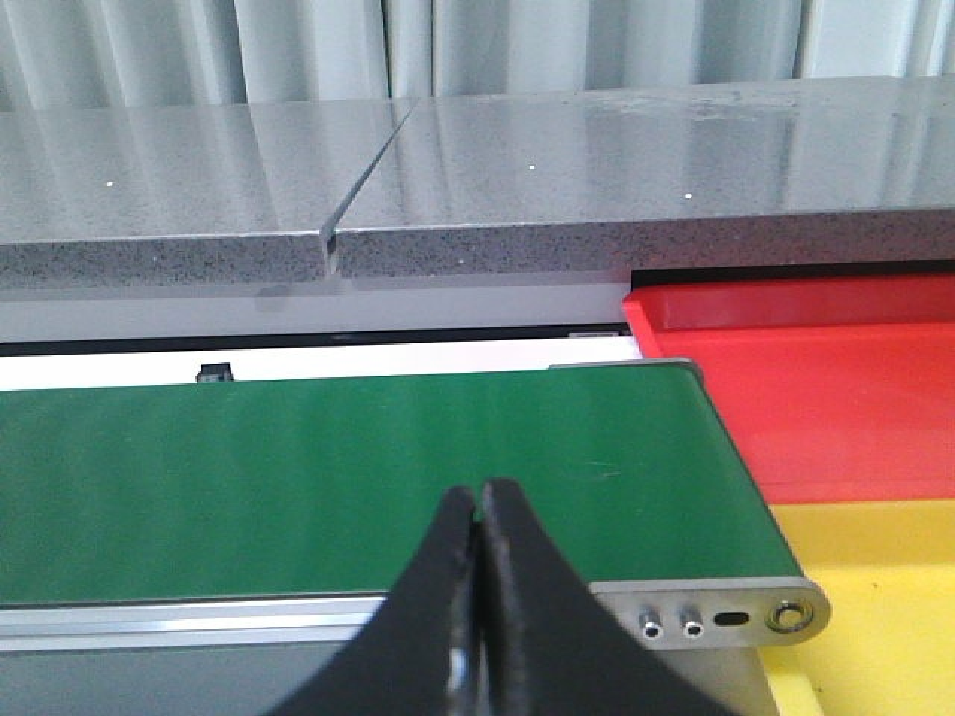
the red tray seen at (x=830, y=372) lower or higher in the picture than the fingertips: Higher.
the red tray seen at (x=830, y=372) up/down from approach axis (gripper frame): Down by 12.4 centimeters.
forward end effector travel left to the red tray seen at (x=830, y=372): 36.3 centimeters.
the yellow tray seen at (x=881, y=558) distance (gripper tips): 29.5 centimeters.
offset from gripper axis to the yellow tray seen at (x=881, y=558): Right by 18.2 centimeters; down by 14.1 centimeters.
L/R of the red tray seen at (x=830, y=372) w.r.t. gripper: Right.
